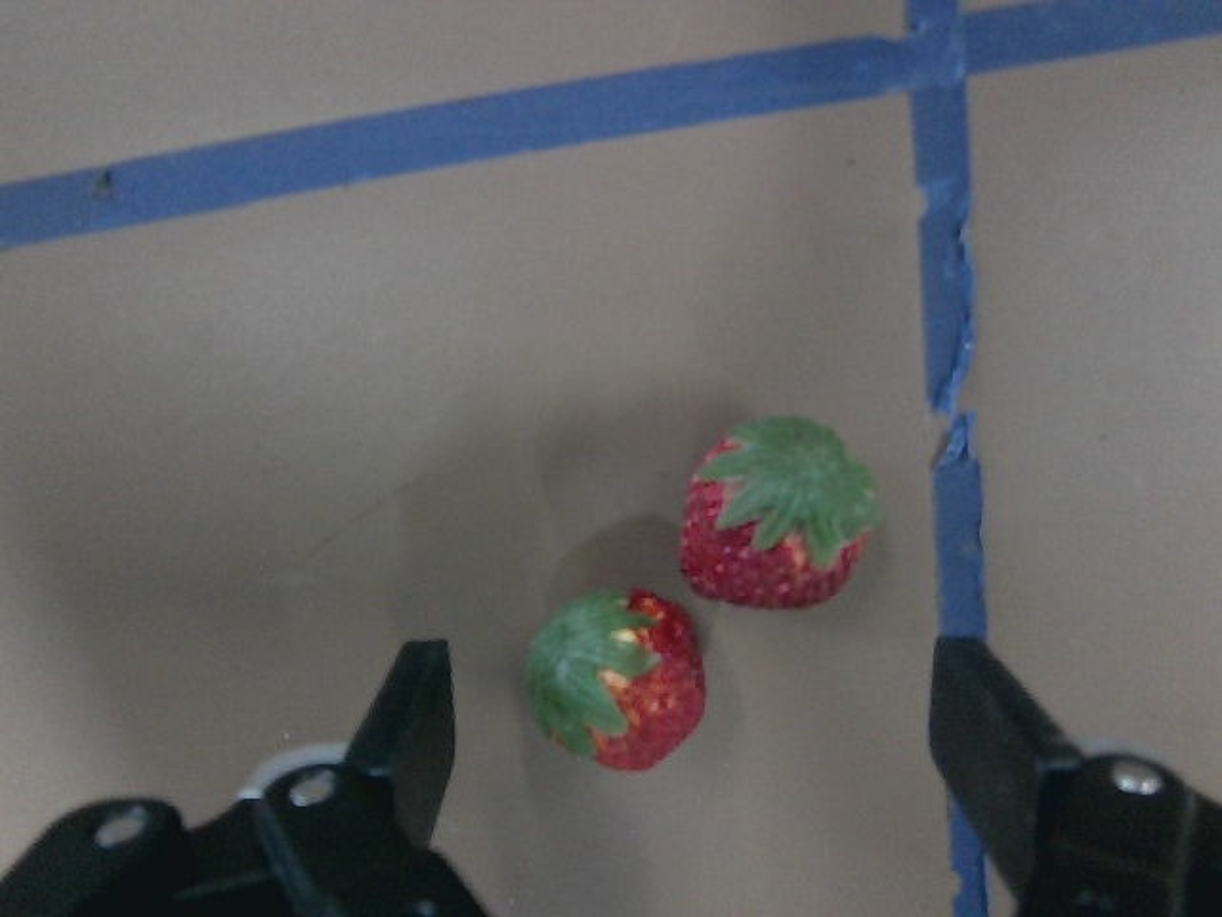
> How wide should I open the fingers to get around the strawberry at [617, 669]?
3.0 cm
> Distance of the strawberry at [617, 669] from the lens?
14.8 cm
